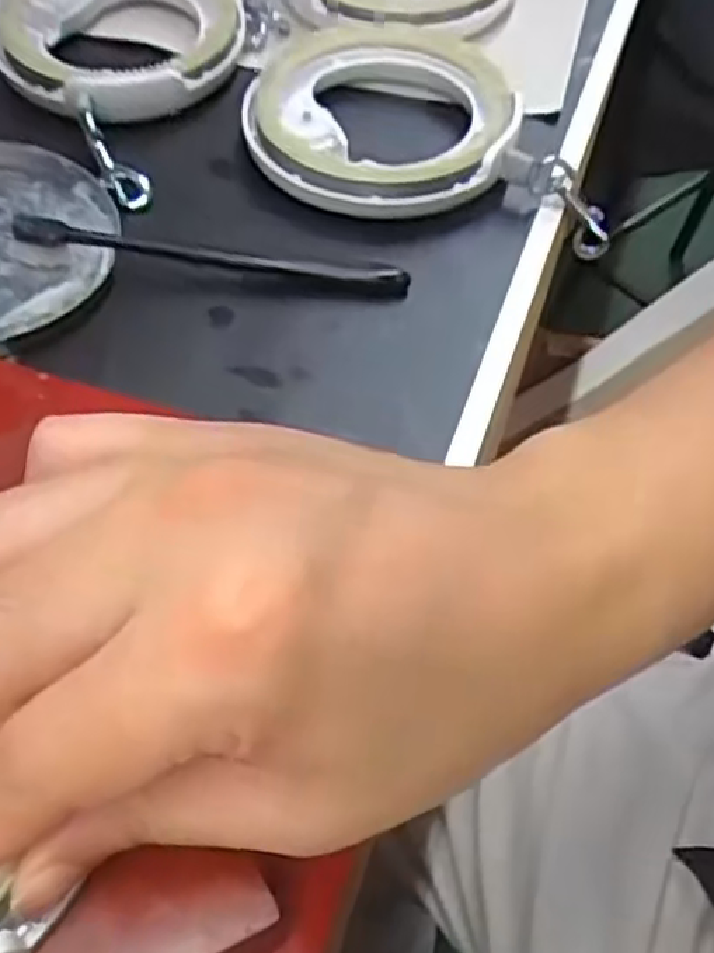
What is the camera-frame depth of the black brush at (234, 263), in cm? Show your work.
Edge pixels: (11, 228), (409, 285)
Actual span across the line of sight: about 17.8 cm
Span in the image = sqrt((409 - 11)^2 + (285 - 228)^2) = 402 px
Focal length: about 940 px
Depth = focal length * actual span / span in the image = 940 * 17.8 / 402 = 41.6 cm
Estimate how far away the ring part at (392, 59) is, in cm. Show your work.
Edge pixels: (240, 122), (522, 122)
Actual span across the line of sight: about 14.0 cm
Span in the image = 522 - 240 = 282 px
Depth = focal length * actual span / span in the image = 940 * 14.0 / 282 = 46.7 cm
